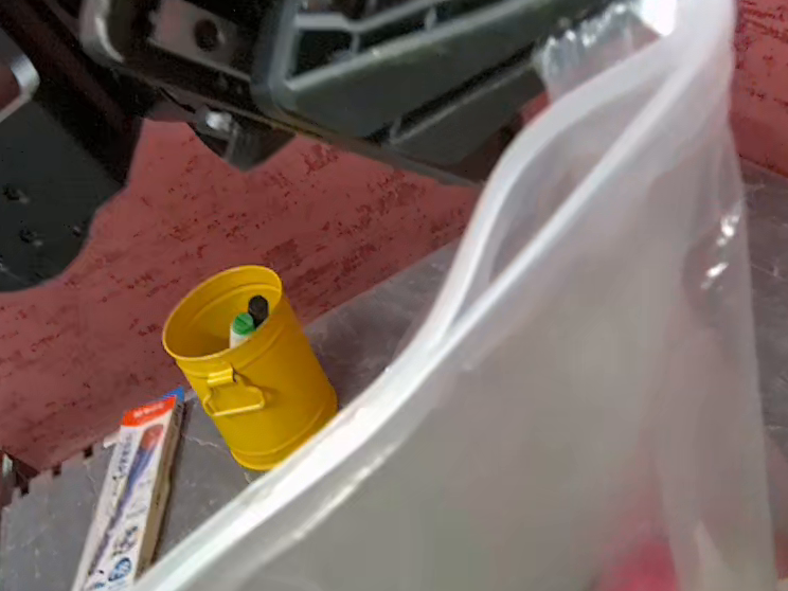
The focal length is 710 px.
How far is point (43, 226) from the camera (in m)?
0.207
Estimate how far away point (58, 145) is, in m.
0.197
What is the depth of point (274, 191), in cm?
68.1
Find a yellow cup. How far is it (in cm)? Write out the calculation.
Position in the image: (261, 384)
Edges: (199, 398), (304, 333)
Size in the image = √((304 − 199)² + (398 − 333)²) = 123 px
Actual size ≈ 8.4 cm
Distance = focal length × actual size ÷ size in the image = 710 × 8.4 ÷ 123 = 48.5 cm
